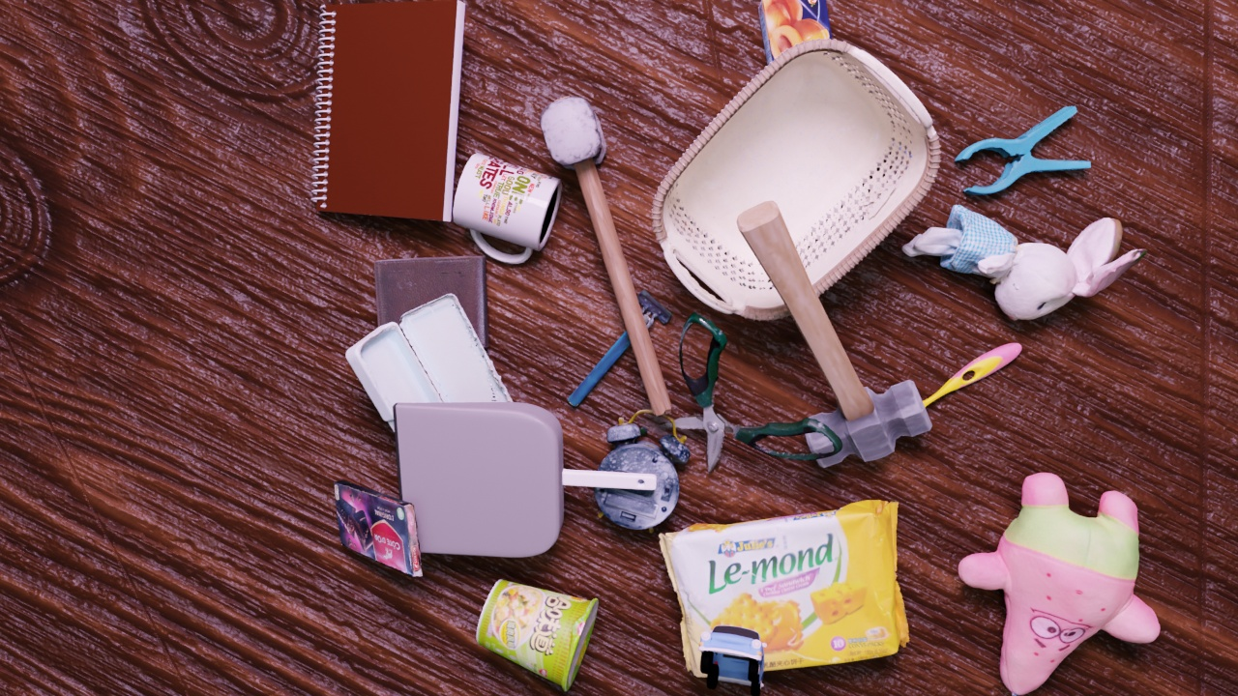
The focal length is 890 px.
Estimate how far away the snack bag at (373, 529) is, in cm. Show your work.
Opposite edges: (335, 482), (420, 576)
Physical span ≈ 13.3 cm
Span in pixels = sqrt((420 - 335)^2 + (576 - 482)^2) = 127 px
Depth = focal length * physical span / span in pixels = 890 * 13.3 / 127 = 93.2 cm
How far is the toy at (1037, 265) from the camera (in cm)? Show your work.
Opposite edges: (902, 247), (1132, 265)
Physical span ≈ 22.4 cm
Span in pixels = sqrt((1132 - 902)^2 + (265 - 247)^2) = 231 px
Depth = focal length * physical span / span in pixels = 890 * 22.4 / 231 = 86.3 cm
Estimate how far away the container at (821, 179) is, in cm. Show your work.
Opposite edges: (687, 289), (898, 77)
Physical span ≈ 27.5 cm
Span in pixels = sqrt((898 - 687)^2 + (289 - 77)^2) = 299 px
Depth = focal length * physical span / span in pixels = 890 * 27.5 / 299 = 81.9 cm
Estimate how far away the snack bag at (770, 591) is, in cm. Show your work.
Opposite edges: (674, 591), (897, 559)
Physical span ≈ 23.5 cm
Span in pixels = sqrt((897 - 674)^2 + (591 - 559)^2) = 225 px
Depth = focal length * physical span / span in pixels = 890 * 23.5 / 225 = 93.0 cm
